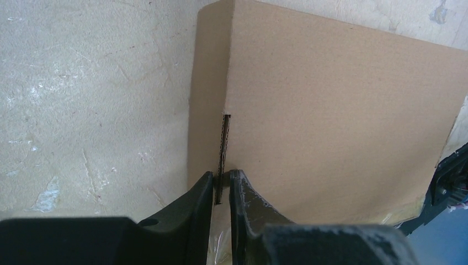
> Looking at the image, how far left or right of the fingertips is the box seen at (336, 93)?
Right: 7.5cm
> How far does the arm still need to advance before the fingertips are even with the box?
4.6cm
